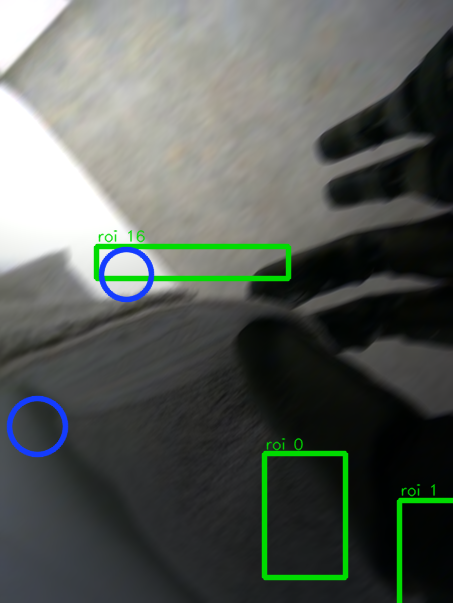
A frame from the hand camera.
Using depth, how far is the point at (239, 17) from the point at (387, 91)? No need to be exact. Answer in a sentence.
The point at (239, 17) and the point at (387, 91) are 0.26m apart.
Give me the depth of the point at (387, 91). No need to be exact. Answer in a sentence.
The distance from the camera to the point at (387, 91) comes out to 0.59m.
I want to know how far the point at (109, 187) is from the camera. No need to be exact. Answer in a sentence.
The range from the camera to the point at (109, 187) is 0.66m.
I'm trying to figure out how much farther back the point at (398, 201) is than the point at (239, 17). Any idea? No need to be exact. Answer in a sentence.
Relative to the point at (239, 17), the point at (398, 201) is further back by 0.10m.
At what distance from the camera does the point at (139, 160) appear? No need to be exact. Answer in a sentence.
The range from the camera to the point at (139, 160) is 0.64m.
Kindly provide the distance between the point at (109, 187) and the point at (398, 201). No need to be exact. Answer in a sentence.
The real-world distance between the point at (109, 187) and the point at (398, 201) is approximately 0.52m.
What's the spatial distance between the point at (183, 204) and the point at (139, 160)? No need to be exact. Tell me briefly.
Straight-line distance, the point at (183, 204) to the point at (139, 160): 0.11m.
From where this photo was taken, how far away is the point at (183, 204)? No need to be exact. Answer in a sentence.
The camera sees the point at (183, 204) at a depth of 0.67m.
